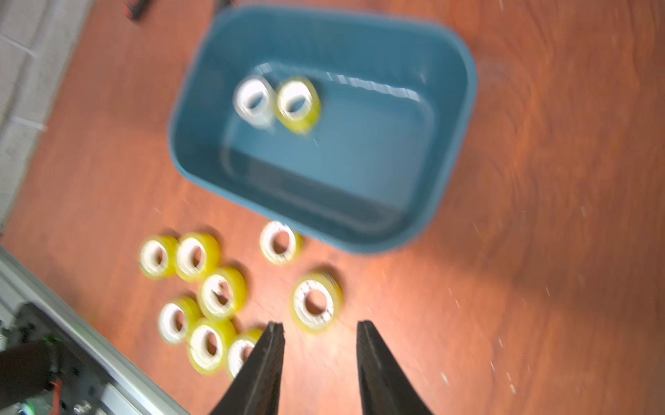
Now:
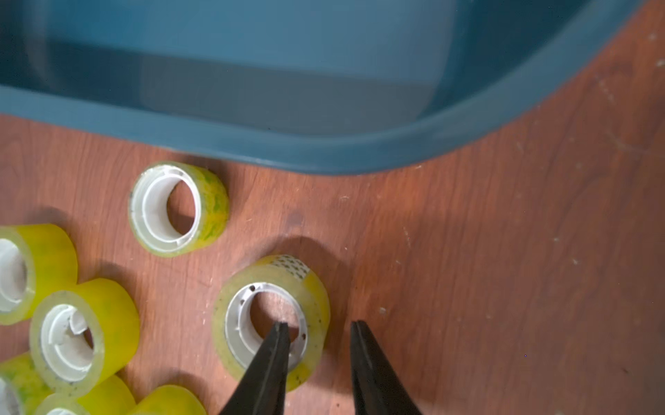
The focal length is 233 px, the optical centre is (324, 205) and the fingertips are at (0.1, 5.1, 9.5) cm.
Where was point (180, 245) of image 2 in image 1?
[279, 259]
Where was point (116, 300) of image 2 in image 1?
[239, 279]
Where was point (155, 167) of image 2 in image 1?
[275, 222]
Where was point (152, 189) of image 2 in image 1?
[271, 231]
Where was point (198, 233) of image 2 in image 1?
[289, 255]
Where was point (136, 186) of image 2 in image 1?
[264, 227]
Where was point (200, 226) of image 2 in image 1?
[291, 252]
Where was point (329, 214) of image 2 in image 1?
[349, 260]
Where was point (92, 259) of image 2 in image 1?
[227, 257]
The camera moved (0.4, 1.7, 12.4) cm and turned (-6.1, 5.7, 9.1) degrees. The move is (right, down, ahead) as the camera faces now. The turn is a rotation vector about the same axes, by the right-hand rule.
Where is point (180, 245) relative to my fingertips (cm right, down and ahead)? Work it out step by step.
Same point in image 1: (279, 259)
Lens distortion: small
Without the rotation = (279, 259) rotated by (6.1, -5.7, -9.1) degrees = (263, 243)
Disparity in x = 263 - 180 = 83 px
Pixels from centre = 263 - 324 = -61 px
Depth = (focal length * move right - pixels from centre * move ahead) / disparity = (233 * 0.4 - (-61) * 12.4) / 83 = (93.2 - (-756.4)) / 83 = 849.6 / 83 = 10.2 cm
Right of the camera ~ -6.3 cm
Down from the camera ~ 1.6 cm
Offset = (right, down, depth) - fingertips = (-6.3, 1.6, 10.2) - (0.1, 5.1, 9.5) = (-6.4, -3.5, 0.7) cm
Between the fingers? no
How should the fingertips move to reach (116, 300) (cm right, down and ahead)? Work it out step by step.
Same point in image 1: (239, 279)
Lens distortion: small
Without the rotation = (239, 279) rotated by (6.1, -5.7, -9.1) degrees = (226, 269)
Disparity in x = 226 - 116 = 110 px
Pixels from centre = 226 - 324 = -98 px
Depth = (focal length * move right - pixels from centre * move ahead) / disparity = (233 * 0.4 - (-98) * 12.4) / 110 = (93.2 - (-1215.2)) / 110 = 1308.4 / 110 = 11.9 cm
Right of the camera ~ -10.6 cm
Down from the camera ~ 4.6 cm
Offset = (right, down, depth) - fingertips = (-10.6, 4.6, 11.9) - (0.1, 5.1, 9.5) = (-10.7, -0.5, 2.4) cm
Between the fingers? no
